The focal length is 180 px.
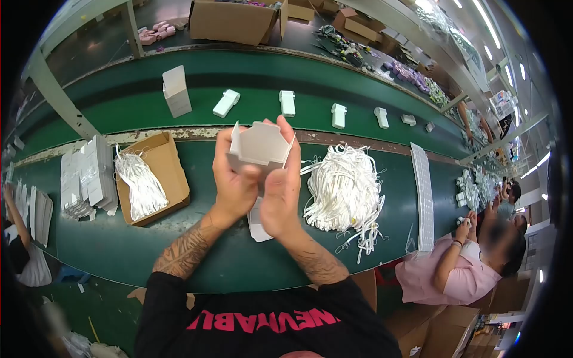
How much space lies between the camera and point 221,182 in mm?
228

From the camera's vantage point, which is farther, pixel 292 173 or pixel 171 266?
pixel 171 266

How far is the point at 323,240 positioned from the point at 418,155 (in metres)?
0.616

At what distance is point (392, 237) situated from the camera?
0.524 m

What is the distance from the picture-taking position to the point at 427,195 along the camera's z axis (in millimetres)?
611

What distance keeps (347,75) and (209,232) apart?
85.7 cm

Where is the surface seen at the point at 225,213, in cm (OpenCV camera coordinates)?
(-7.9, 4.3, 25.0)

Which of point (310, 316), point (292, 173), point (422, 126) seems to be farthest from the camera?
point (422, 126)

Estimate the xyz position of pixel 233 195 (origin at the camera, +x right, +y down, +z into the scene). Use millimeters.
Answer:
(-60, 15, 227)

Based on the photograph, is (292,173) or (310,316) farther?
(310,316)

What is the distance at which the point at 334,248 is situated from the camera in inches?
18.49

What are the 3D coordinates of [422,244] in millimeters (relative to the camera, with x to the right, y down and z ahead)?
(557, 243, 538)

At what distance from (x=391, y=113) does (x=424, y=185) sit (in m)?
0.373

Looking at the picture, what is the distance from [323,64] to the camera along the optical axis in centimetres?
69.6

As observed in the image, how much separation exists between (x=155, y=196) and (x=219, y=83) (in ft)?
1.464

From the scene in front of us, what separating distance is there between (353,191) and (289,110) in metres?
0.303

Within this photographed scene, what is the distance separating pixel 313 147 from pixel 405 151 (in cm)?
45.8

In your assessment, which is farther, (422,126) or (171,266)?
(422,126)

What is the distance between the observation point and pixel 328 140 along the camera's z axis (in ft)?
1.808

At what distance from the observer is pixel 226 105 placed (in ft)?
1.574

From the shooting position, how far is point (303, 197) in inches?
18.97

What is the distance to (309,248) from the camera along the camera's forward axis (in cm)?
28.2

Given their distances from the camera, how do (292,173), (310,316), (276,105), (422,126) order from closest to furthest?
1. (292,173)
2. (310,316)
3. (276,105)
4. (422,126)
